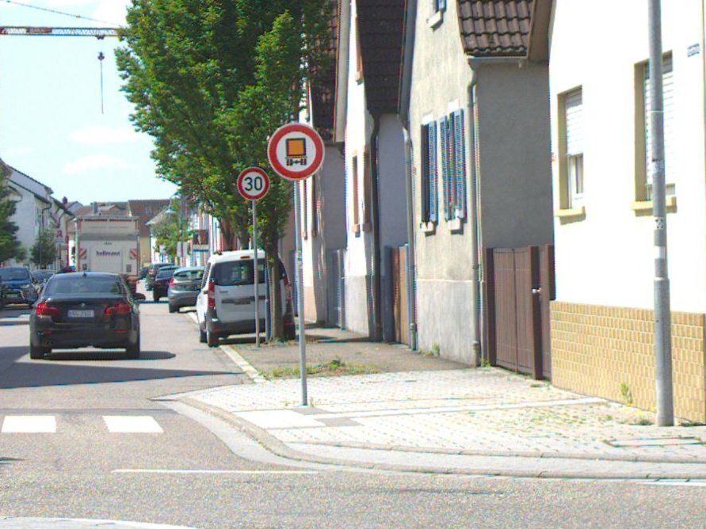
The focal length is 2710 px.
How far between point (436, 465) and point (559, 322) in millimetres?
11990

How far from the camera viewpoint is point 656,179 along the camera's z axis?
83.3 feet

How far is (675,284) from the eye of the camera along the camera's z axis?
81.3 ft

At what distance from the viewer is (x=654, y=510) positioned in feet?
50.9

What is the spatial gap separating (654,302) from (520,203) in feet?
33.9

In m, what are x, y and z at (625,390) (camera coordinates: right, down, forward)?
(2.68, 1.23, 26.93)

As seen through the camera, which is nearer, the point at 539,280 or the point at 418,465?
the point at 418,465

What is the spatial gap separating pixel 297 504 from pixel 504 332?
64.1ft

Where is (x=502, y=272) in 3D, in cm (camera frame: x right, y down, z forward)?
(198, 9, 3598)

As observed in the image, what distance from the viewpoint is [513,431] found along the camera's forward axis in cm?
2296

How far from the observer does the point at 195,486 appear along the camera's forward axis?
1803cm

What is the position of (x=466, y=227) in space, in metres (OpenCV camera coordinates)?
(1.66, -0.53, 39.94)

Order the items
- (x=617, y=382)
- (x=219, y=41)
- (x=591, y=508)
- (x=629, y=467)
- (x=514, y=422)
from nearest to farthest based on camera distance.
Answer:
(x=591, y=508), (x=629, y=467), (x=514, y=422), (x=617, y=382), (x=219, y=41)

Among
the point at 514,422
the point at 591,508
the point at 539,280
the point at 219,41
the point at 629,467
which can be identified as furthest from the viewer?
the point at 219,41

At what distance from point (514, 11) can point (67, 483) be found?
62.7 feet

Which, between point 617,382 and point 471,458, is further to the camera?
point 617,382

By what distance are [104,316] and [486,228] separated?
9400 mm

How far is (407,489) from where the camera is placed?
17.8m

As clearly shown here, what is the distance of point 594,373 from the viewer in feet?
95.4

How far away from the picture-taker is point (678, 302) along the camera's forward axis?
2457 centimetres

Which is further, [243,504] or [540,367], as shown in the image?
[540,367]

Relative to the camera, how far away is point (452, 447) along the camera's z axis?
2107 cm

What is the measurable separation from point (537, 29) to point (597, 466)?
17.1m
